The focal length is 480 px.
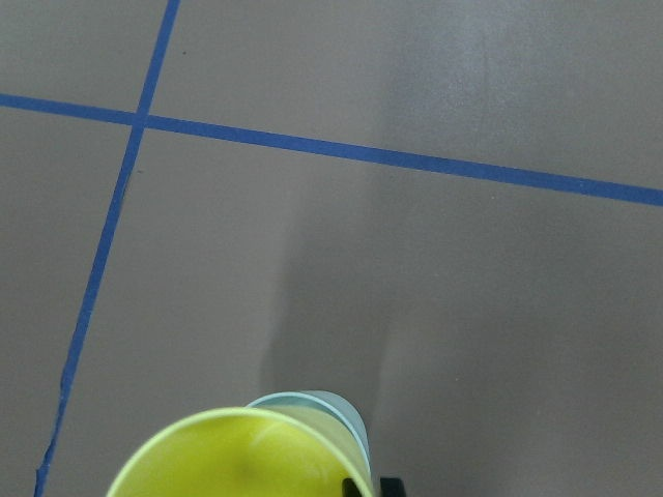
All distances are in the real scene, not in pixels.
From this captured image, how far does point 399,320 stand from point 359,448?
9.0 cm

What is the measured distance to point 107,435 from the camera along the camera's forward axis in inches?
12.79

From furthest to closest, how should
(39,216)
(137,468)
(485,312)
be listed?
(39,216) > (485,312) > (137,468)

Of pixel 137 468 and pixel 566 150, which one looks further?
pixel 566 150

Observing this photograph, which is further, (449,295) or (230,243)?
(230,243)

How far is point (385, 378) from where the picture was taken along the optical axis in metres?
0.30

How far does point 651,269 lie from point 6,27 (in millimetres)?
511

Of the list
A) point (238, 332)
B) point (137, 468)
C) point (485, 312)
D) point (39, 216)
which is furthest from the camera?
point (39, 216)

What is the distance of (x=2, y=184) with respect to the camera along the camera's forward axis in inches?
14.54

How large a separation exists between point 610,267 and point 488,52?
0.16 m

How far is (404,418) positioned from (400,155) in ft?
0.56

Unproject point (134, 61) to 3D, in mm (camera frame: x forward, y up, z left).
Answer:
(366, 142, 152)

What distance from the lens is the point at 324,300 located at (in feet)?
1.03

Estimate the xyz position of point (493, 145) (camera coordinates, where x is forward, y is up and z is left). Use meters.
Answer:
(0.311, 0.066, -0.105)

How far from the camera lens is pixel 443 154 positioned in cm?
31.5

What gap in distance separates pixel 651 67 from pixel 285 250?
262mm

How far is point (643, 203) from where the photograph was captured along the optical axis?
291mm

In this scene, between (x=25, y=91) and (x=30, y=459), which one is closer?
(x=30, y=459)

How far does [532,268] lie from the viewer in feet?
0.97

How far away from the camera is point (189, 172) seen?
0.34 meters

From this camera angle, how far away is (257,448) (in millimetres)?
207

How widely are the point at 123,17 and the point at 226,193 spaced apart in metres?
0.17

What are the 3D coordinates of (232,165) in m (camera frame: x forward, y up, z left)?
(0.339, 0.058, 0.070)
